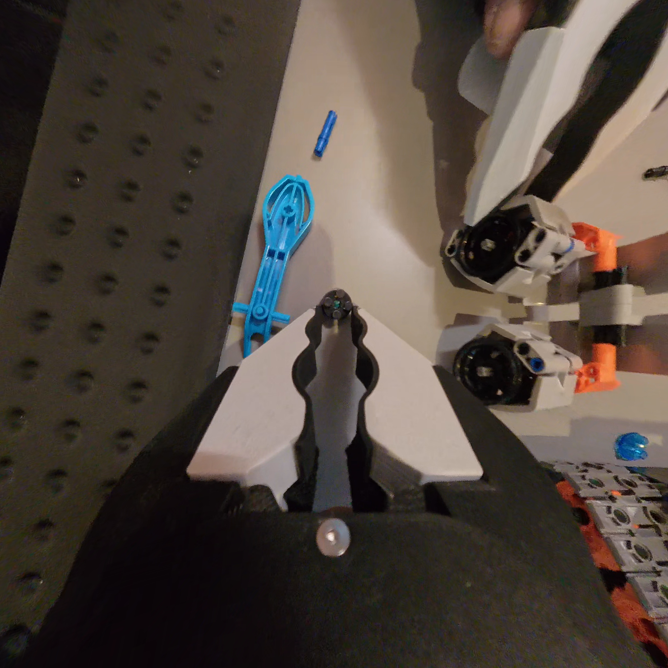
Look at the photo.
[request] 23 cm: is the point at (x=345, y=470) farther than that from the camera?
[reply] no
